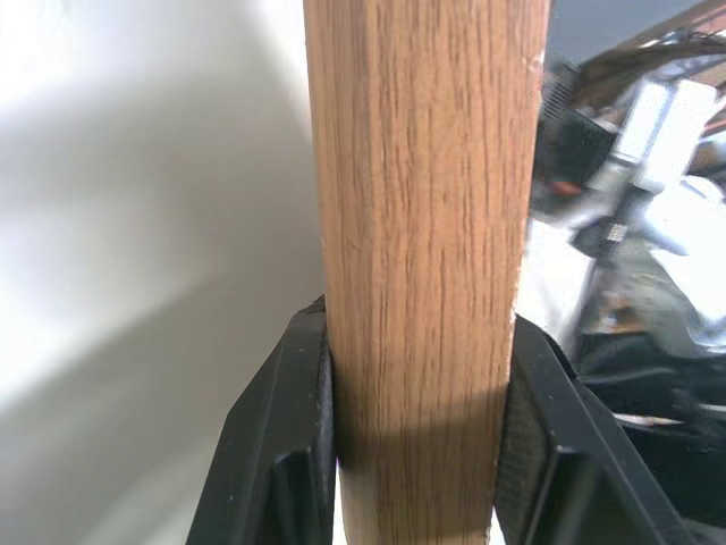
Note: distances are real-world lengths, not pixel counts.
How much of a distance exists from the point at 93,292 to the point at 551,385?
0.363 feet

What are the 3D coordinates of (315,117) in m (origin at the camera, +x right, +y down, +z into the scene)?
(-0.006, -0.021, 0.061)

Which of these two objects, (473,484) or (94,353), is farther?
(94,353)

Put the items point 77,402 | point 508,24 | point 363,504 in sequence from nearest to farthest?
point 508,24 < point 363,504 < point 77,402

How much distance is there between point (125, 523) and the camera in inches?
4.18

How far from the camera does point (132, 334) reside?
11.9 cm

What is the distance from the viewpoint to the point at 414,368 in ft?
0.209

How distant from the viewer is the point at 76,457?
4.04 inches

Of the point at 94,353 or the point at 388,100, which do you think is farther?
the point at 94,353

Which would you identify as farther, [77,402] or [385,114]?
[77,402]

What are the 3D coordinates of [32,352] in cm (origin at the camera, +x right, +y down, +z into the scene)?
(-7.6, 1.8, 10.2)

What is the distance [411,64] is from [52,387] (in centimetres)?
10.6

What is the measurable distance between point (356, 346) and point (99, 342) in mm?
83

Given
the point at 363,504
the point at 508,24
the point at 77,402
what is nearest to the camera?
the point at 508,24

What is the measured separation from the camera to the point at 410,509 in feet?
0.244

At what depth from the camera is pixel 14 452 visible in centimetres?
9.5

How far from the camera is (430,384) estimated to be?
0.212 ft

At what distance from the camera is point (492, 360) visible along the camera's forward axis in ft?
0.209

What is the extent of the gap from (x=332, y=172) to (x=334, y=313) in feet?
0.067

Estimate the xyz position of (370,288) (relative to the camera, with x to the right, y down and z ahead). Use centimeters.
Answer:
(0.1, 0.2, 6.1)

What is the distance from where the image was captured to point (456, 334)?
2.46 inches
